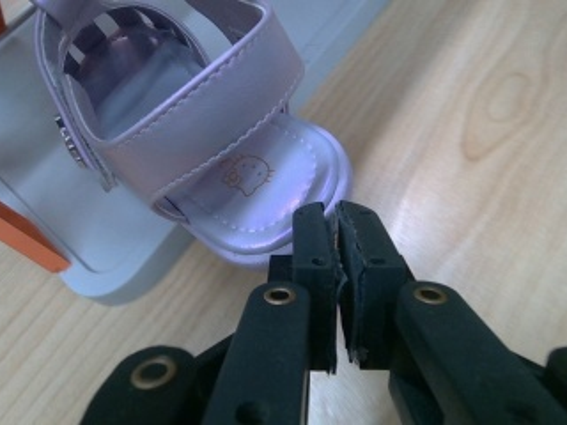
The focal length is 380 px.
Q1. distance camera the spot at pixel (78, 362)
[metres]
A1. 0.145 metres

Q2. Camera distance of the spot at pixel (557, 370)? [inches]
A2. 2.0 inches

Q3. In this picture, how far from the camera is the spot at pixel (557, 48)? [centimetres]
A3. 14.6 centimetres

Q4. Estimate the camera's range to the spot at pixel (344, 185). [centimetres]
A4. 10.2 centimetres

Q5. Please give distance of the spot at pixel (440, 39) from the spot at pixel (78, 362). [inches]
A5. 7.8 inches

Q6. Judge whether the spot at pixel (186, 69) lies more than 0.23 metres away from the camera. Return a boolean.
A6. False

